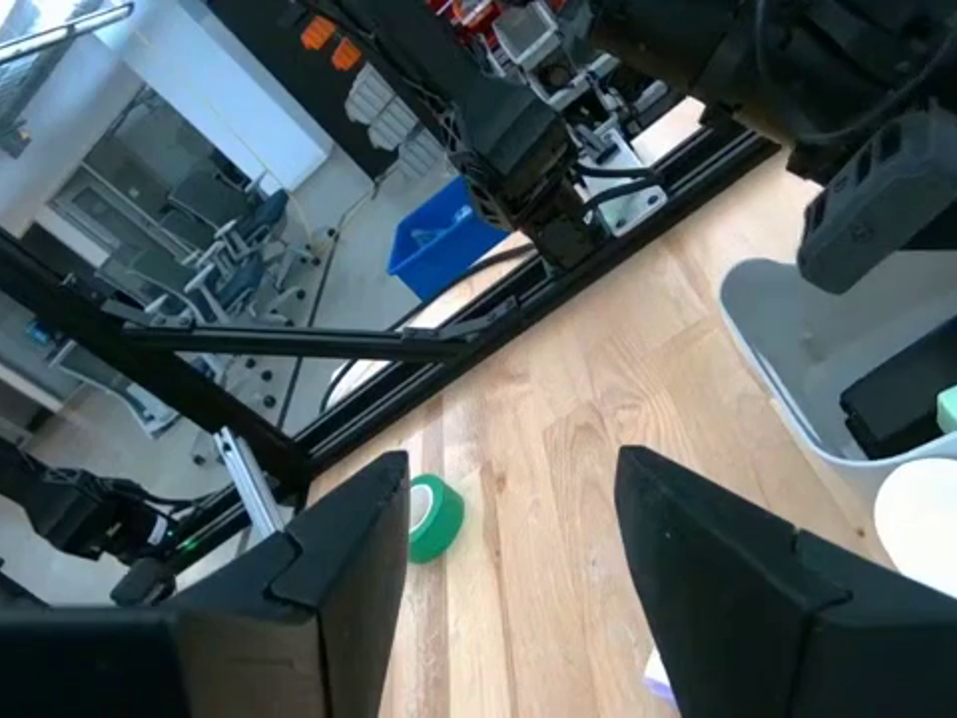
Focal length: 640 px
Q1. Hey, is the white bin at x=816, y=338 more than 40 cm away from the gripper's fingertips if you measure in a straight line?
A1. No

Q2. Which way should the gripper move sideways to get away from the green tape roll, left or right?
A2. Right

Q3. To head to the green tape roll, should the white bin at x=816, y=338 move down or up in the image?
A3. Down

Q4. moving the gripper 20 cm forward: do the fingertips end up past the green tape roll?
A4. No

